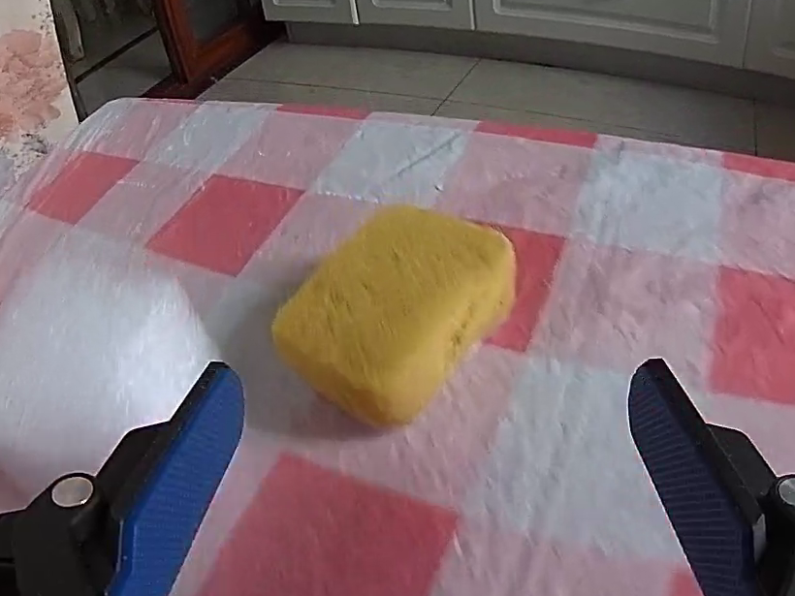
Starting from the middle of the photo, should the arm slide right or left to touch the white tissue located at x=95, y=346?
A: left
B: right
A
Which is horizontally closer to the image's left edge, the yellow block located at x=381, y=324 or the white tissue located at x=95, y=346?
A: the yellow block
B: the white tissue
B
